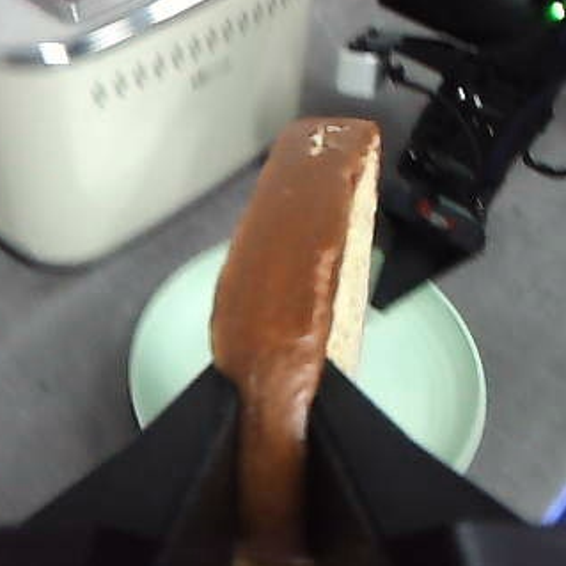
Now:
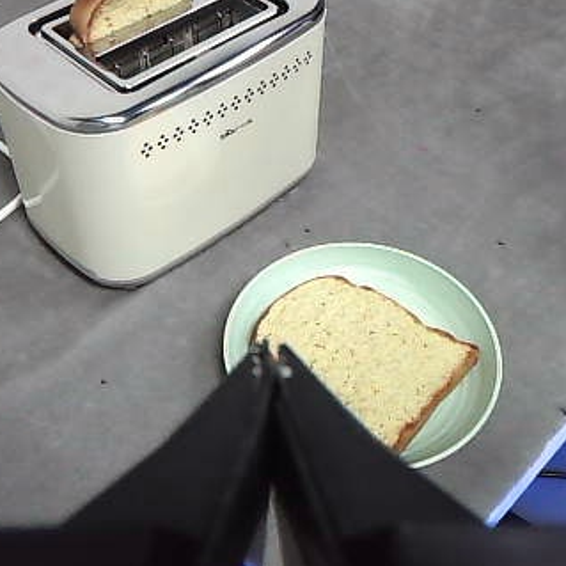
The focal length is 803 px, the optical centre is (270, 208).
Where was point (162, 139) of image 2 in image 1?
[119, 83]
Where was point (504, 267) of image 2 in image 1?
[522, 241]
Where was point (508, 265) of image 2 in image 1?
[526, 239]
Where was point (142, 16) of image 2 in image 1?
out of view
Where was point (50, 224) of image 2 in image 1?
out of view
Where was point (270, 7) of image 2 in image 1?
out of view
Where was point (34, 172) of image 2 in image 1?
out of view
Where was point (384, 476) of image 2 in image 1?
on the gripper
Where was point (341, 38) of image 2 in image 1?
out of view
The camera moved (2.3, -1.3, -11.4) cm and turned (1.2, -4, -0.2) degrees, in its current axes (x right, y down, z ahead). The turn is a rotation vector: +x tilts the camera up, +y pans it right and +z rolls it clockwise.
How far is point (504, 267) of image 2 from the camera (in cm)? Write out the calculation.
In image 1: (522, 241)
Lens distortion: small
Corrected for the turn = (522, 241) rotated by (-1.2, 4, 0.2) degrees = (585, 260)
Parallax in x = 585 - 504 = 81 px
Pixels from centre = 585 - 270 = 315 px
Depth = (focal length × move right - pixels from centre × move ahead) / parallax = (803 × 2.3 - 315 × (-11.4)) / 81 = (1846.9 - (-3591)) / 81 = 5437.9 / 81 = 67.1 cm
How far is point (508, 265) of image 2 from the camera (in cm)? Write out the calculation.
In image 1: (526, 239)
Lens distortion: small
Corrected for the turn = (526, 239) rotated by (-1.2, 4, 0.2) degrees = (589, 258)
Parallax in x = 589 - 508 = 81 px
Pixels from centre = 589 - 270 = 319 px
Depth = (focal length × move right - pixels from centre × move ahead) / parallax = (803 × 2.3 - 319 × (-11.4)) / 81 = (1846.9 - (-3636.6)) / 81 = 5483.5 / 81 = 67.7 cm
